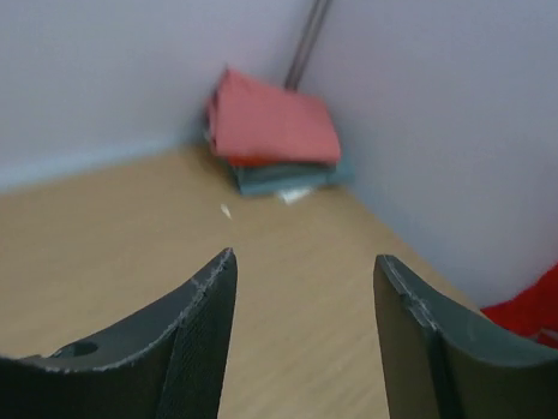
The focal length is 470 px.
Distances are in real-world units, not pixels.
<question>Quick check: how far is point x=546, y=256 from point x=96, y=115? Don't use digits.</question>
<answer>thirty-three inches</answer>
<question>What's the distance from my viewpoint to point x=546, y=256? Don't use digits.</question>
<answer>thirty-three inches</answer>
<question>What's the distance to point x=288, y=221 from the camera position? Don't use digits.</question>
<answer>thirty-eight inches</answer>
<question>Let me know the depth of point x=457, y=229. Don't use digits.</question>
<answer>thirty-seven inches</answer>
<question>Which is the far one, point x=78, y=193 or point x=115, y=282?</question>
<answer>point x=78, y=193</answer>
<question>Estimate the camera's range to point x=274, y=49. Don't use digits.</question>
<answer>forty inches</answer>
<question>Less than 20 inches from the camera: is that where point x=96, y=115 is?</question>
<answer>nope</answer>
